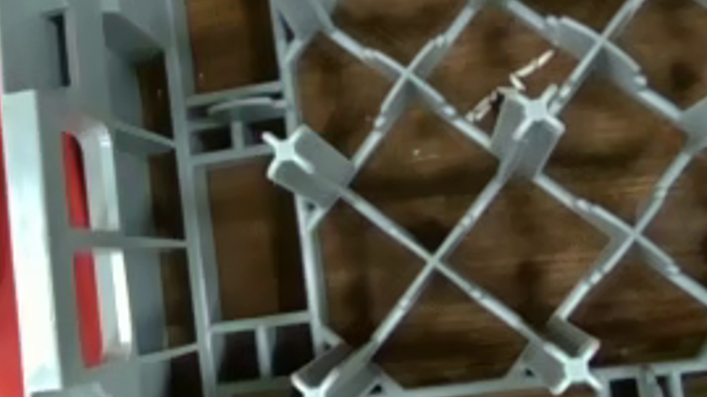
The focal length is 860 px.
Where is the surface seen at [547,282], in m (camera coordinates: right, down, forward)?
(0.058, 0.026, 0.263)

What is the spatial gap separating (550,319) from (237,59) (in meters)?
0.13

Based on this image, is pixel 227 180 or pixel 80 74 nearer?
pixel 80 74

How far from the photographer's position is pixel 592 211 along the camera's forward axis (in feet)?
0.80

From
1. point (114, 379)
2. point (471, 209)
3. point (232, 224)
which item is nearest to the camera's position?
point (114, 379)

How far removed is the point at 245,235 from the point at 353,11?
0.08 meters

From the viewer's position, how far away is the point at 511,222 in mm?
265

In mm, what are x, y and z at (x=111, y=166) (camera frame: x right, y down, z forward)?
(-63, -8, 217)

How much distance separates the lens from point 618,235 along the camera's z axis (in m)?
0.24

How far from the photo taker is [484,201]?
0.824 feet

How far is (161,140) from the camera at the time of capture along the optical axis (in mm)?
251

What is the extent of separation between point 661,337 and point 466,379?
0.06 m

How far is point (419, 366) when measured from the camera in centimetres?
26.4

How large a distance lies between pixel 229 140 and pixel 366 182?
46 mm

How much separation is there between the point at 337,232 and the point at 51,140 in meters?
0.10

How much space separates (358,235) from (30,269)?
0.11 metres

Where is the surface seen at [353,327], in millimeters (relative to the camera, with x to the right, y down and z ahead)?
(-1, 40, 266)

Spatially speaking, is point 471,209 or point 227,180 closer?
point 471,209

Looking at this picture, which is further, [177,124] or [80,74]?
[177,124]

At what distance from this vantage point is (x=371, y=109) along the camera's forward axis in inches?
10.72

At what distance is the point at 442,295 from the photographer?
0.26m

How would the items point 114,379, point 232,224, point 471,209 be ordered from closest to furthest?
point 114,379 < point 471,209 < point 232,224

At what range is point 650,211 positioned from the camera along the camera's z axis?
241mm
